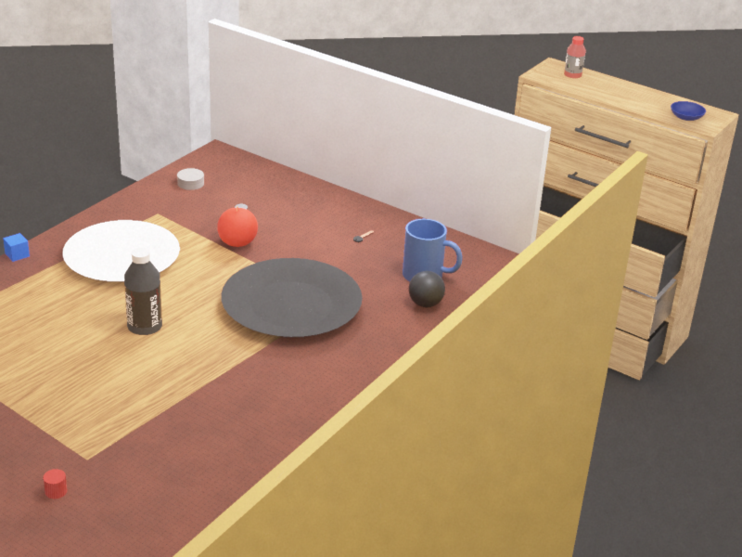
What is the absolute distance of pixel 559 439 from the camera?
7.619 ft

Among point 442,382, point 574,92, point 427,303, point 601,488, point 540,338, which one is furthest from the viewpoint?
point 574,92

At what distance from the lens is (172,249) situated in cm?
233.0

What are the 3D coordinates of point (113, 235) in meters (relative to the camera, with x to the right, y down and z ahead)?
(-0.481, -0.081, 2.373)

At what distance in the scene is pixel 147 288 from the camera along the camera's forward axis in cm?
207.8

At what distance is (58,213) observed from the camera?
4.290 metres

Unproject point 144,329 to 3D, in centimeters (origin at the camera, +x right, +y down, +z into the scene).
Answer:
(-37.8, 8.4, 211.9)

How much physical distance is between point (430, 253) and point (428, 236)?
6.8 centimetres

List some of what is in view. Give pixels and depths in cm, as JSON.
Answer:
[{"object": "ball", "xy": [427, 289], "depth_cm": 219.5}, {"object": "cap", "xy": [55, 484], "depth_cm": 177.5}]

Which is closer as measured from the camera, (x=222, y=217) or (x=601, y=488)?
(x=222, y=217)

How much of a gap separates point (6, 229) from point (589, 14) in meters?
2.947

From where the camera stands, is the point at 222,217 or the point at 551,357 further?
the point at 222,217

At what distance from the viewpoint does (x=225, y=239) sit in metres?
2.344

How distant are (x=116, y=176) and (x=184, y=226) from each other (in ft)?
7.147

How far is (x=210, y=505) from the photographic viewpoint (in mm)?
1794

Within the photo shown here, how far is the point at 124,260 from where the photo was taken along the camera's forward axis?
90.87 inches

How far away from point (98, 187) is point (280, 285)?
2.344m

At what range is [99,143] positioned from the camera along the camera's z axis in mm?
4726
